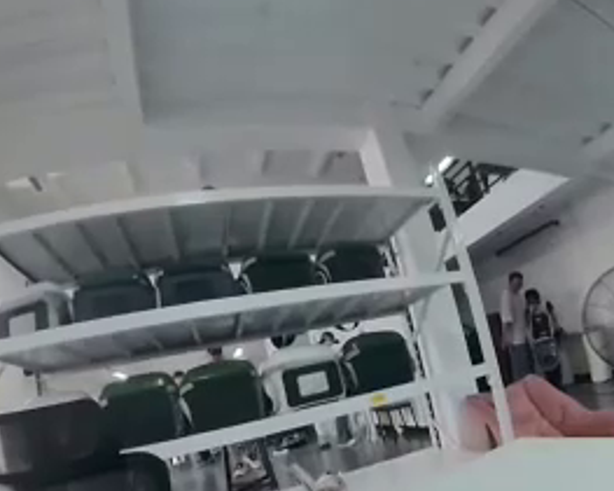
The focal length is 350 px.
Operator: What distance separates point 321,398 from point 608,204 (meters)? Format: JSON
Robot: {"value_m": 5.192}
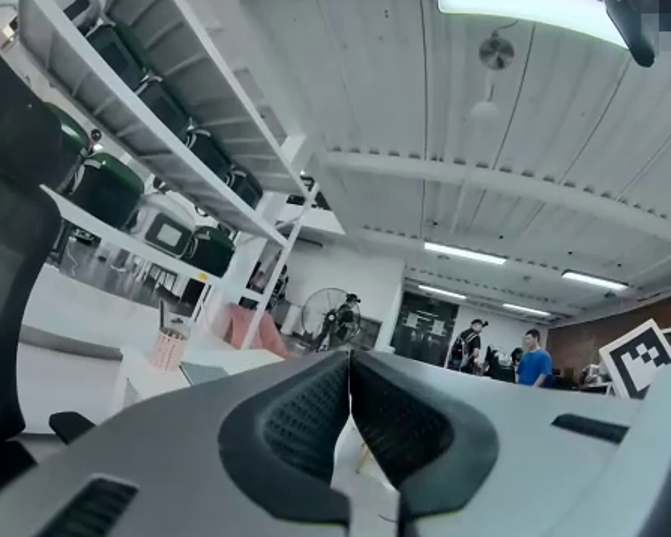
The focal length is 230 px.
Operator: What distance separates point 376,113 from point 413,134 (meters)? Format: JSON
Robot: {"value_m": 0.459}
